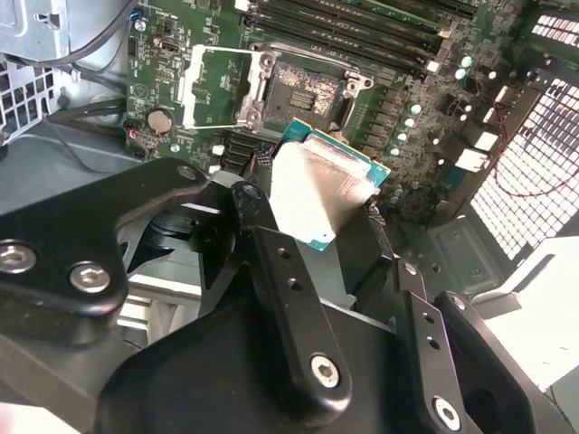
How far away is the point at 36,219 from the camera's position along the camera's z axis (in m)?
0.066

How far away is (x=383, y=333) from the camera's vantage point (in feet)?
0.288

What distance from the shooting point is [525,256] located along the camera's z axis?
242 millimetres

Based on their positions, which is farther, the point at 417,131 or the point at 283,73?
the point at 417,131

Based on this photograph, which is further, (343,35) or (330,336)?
(343,35)

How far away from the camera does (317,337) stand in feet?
0.220

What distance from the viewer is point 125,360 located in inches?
2.32

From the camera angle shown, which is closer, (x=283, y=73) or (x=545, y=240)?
(x=545, y=240)

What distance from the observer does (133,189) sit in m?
0.086

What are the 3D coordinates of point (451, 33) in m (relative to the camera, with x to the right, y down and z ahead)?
(0.124, -0.137, 0.268)

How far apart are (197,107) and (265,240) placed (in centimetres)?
24.9

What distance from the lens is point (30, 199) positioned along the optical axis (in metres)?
0.254

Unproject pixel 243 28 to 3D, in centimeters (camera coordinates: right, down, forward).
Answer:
(-3.3, -14.1, 26.9)

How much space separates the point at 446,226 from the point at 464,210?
0.080 feet

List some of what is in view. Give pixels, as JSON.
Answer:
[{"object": "cpu cover", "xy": [190, 86]}]

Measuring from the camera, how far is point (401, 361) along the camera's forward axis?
0.080 metres

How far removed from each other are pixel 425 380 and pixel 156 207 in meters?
0.071

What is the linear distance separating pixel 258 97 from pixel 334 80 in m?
0.062
